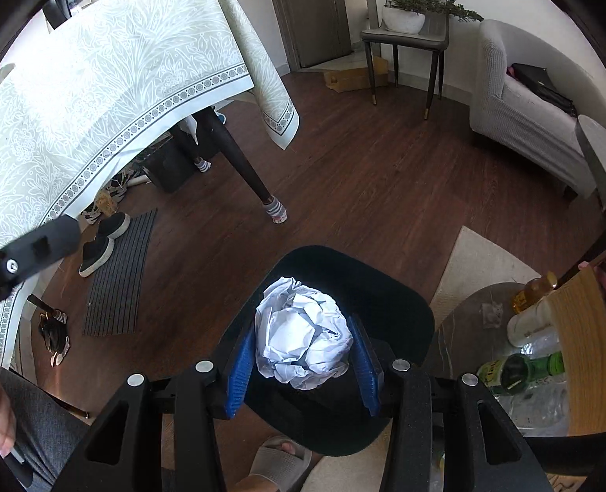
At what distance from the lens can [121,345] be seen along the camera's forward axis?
0.588 metres

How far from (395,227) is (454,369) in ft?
1.412

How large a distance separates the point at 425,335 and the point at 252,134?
117.5 centimetres

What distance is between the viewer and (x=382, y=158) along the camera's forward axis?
835 millimetres

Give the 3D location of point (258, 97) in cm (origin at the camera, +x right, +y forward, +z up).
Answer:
(-8.2, 38.1, 27.7)

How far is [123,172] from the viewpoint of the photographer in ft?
3.542

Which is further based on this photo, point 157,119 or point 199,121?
point 199,121

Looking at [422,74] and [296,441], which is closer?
[296,441]

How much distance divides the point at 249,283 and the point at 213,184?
1.666 feet

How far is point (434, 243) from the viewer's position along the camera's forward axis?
601 mm

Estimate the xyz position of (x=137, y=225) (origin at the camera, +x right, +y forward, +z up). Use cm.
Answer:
(-75.0, 90.2, 10.2)

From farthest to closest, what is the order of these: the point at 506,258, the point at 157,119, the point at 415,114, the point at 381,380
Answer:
the point at 415,114, the point at 506,258, the point at 157,119, the point at 381,380

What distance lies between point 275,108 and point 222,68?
0.435 feet

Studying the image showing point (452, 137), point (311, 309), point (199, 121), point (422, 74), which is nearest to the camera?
point (311, 309)

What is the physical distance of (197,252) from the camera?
0.735 meters

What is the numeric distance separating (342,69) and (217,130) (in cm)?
178.2

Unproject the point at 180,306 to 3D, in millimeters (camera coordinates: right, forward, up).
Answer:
(-364, 633, -178)

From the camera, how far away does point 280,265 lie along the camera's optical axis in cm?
31.8

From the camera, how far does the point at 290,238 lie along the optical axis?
0.697 metres

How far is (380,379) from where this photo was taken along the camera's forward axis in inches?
2.73

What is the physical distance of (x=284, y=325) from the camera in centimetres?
9.7

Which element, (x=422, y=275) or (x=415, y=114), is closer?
(x=422, y=275)

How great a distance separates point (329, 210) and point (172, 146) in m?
0.700
